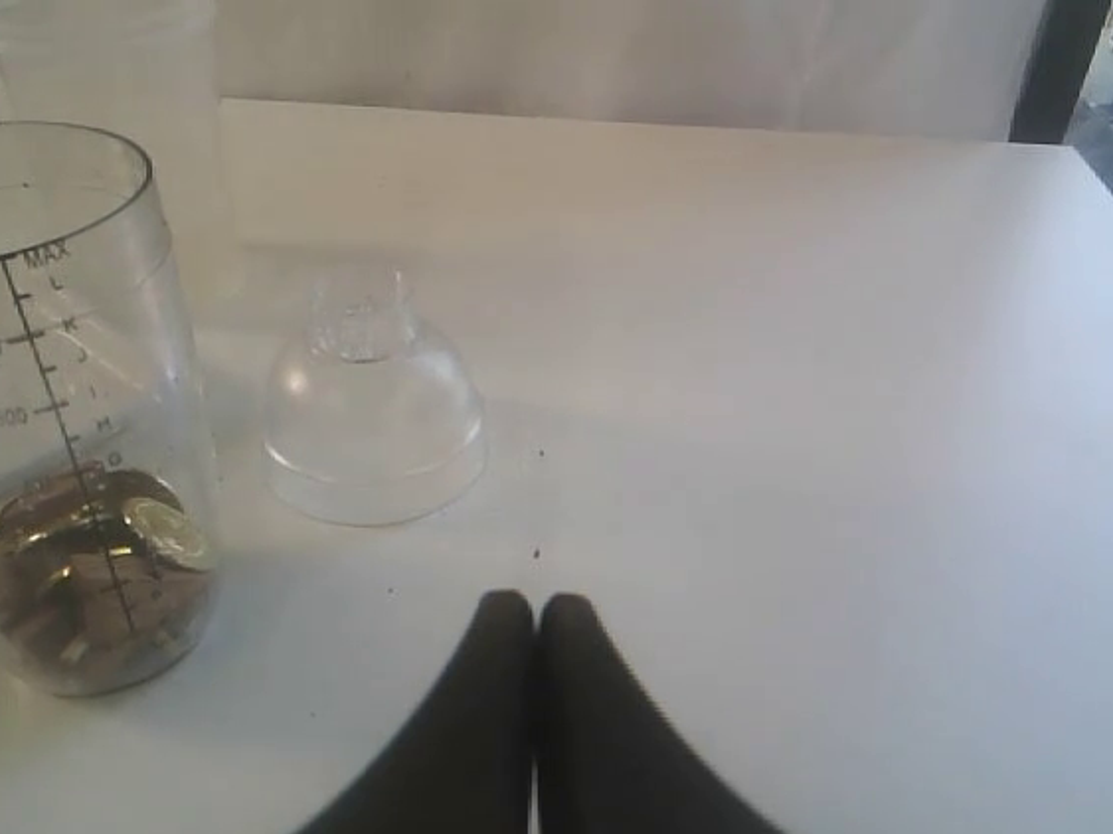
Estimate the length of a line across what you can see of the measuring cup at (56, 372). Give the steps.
True size ≈ 16.3 cm
Edges: (56, 125), (56, 692)
Size in the image = 692 − 125 = 567 px
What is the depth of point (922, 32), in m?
0.662
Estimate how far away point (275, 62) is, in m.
0.732
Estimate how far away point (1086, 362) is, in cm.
45.9
